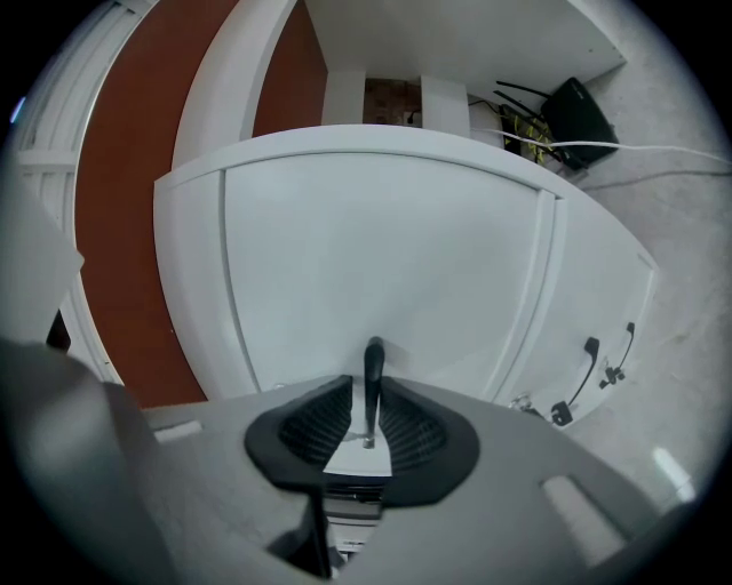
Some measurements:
### please estimate depth for the spot at pixel (288, 410)
[1] 11.7 centimetres [2] 5.9 centimetres [3] 23.1 centimetres
2

